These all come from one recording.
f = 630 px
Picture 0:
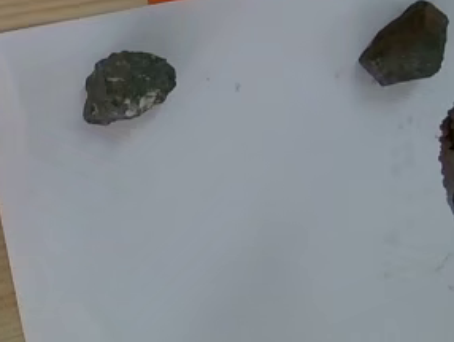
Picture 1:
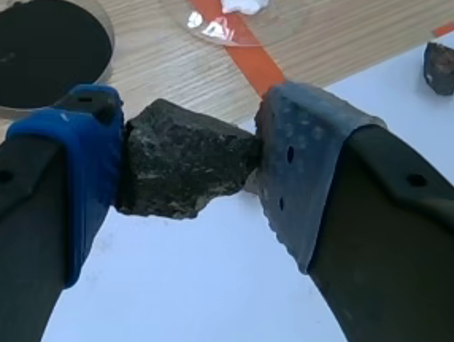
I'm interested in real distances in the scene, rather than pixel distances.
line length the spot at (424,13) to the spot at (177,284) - 22 cm
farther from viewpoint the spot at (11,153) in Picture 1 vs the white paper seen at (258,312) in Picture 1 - the white paper seen at (258,312) in Picture 1
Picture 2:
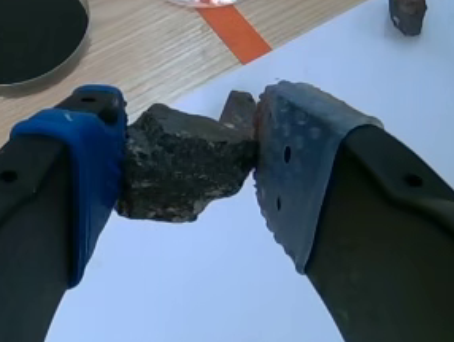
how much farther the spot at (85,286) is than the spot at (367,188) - 17 cm
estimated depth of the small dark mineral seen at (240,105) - 31 cm
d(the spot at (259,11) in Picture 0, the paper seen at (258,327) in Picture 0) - 10 cm
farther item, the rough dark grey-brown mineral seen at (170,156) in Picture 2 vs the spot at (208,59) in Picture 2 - the spot at (208,59) in Picture 2
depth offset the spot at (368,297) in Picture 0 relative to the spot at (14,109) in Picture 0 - 3 cm
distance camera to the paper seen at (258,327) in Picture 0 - 21 cm
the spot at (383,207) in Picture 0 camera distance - 21 cm
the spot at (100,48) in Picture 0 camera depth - 19 cm
